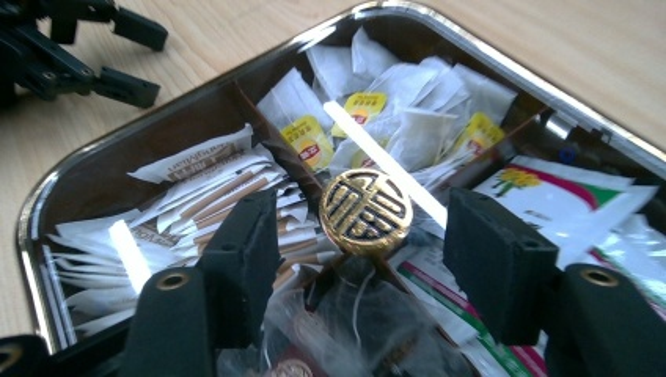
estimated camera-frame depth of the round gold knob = 13.0 centimetres
